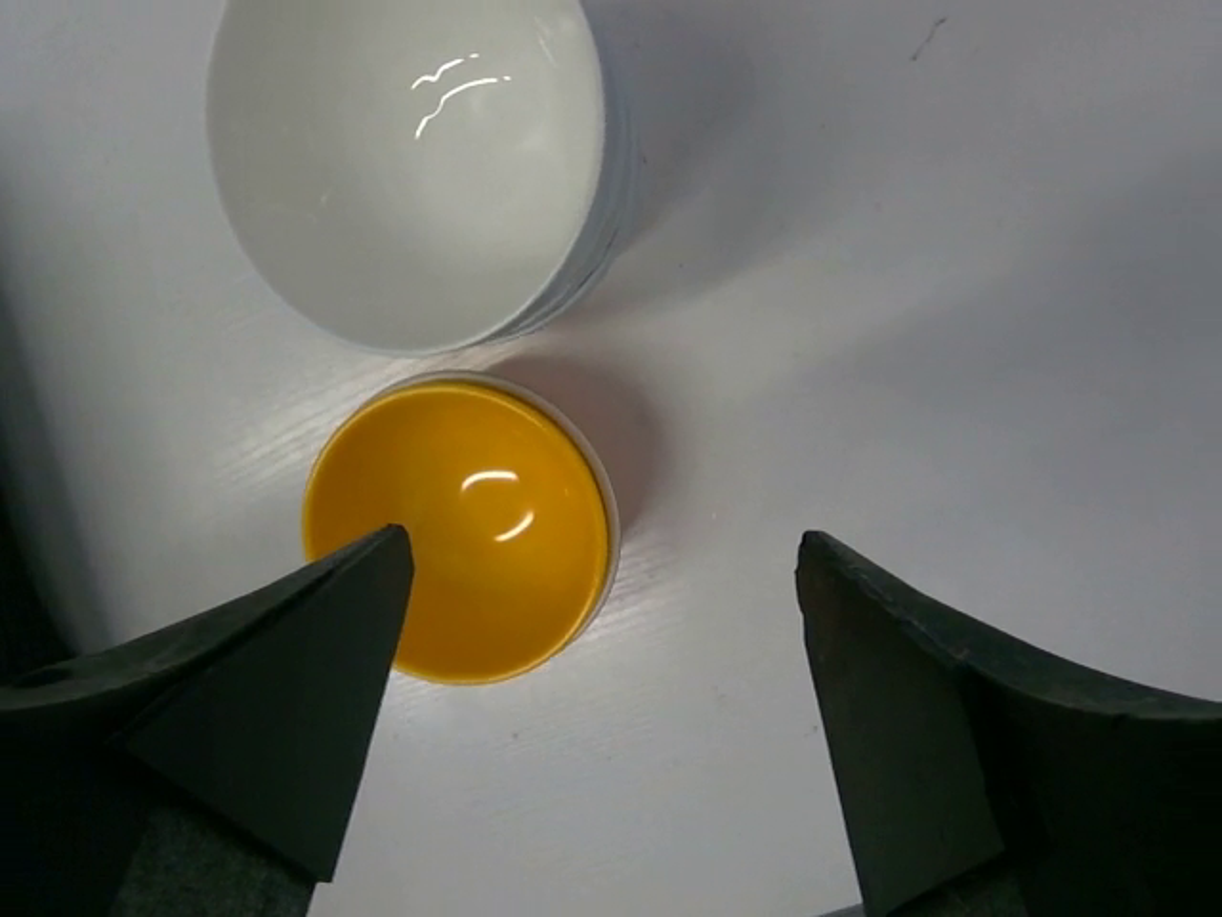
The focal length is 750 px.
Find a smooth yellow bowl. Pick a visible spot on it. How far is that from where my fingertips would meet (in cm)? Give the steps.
Where the fingertips would meet: at (598, 548), depth ~ 14.9 cm
Smooth yellow bowl: at (499, 491), depth ~ 29.9 cm
Forward = object depth - fingertip depth = 29.9 - 14.9 = 15.0 cm
Right of the fingertips ~ -4.5 cm
Down from the fingertips ~ -0.4 cm
Distance = sqrt(forward**2 + right**2 + down**2) = sqrt(15.0**2 + (-4.5)**2 + (-0.4)**2) = 15.7 cm
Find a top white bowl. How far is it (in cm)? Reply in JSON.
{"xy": [409, 144], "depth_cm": 23.3}
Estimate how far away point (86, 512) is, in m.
0.363
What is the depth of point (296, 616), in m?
0.099
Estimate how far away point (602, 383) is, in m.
0.317
